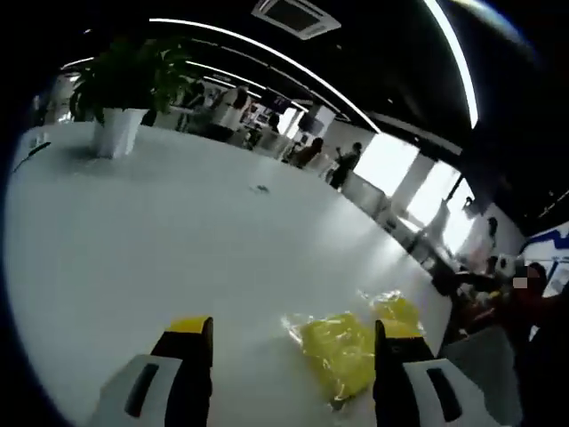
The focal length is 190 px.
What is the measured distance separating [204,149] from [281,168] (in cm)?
40.9

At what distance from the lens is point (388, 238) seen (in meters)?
0.807

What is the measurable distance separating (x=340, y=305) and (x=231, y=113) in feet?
8.537

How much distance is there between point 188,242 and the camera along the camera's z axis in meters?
0.224

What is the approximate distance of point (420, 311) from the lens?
36.1 centimetres

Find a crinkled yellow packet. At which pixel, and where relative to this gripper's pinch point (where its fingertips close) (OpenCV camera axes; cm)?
(340, 352), offset (4.6, 6.1, 2.1)

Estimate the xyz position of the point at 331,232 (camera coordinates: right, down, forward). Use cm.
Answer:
(9.9, 0.1, 49.8)

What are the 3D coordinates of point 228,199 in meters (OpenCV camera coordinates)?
(-0.139, -0.069, 0.376)

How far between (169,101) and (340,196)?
3.210 ft

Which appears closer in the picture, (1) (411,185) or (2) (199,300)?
(2) (199,300)

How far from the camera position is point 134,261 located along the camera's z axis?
0.152 metres

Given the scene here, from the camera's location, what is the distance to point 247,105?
2.107m

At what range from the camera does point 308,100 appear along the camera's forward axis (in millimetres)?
5988

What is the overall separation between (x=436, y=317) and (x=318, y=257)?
0.394m

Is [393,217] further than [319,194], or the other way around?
[393,217]

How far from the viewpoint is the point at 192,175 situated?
0.388 metres

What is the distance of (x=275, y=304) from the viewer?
21.4cm

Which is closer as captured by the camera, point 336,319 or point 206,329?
point 206,329
